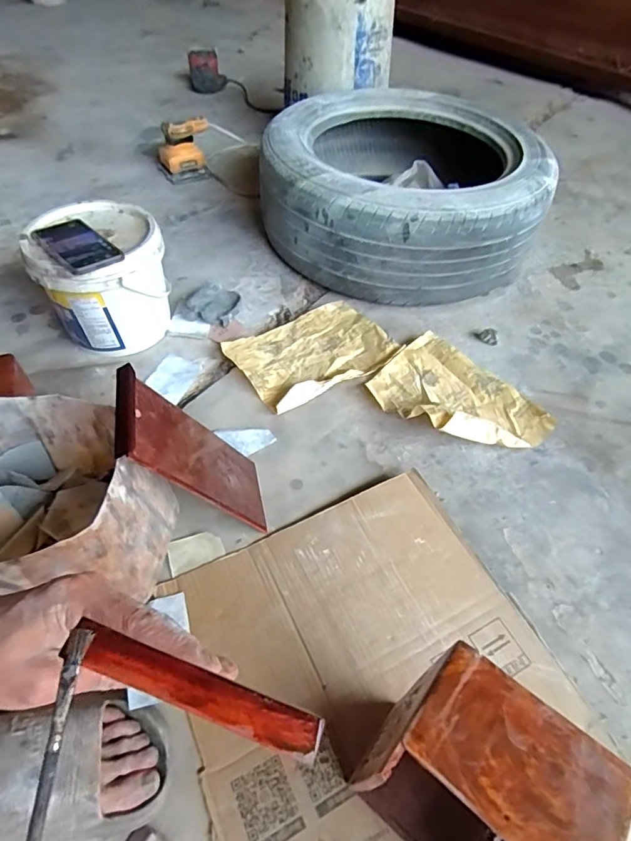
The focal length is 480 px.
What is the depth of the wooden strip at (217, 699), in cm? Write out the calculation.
Opposite edges: (89, 647), (319, 743)
True span ≈ 11.0 cm
Apparent span = √((319 − 89)² + (743 − 647)²) = 249 px
Depth = focal length × true span / apparent span = 480 × 11.0 / 249 = 21.2 cm
